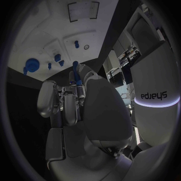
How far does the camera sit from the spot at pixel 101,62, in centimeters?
38.0 centimeters

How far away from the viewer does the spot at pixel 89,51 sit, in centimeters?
21.3 centimeters

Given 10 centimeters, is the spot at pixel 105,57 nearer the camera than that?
nope

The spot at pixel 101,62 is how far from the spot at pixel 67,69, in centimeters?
26.2 centimeters

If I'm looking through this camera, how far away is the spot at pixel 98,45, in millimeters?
198 millimeters

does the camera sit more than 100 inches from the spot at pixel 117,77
nope

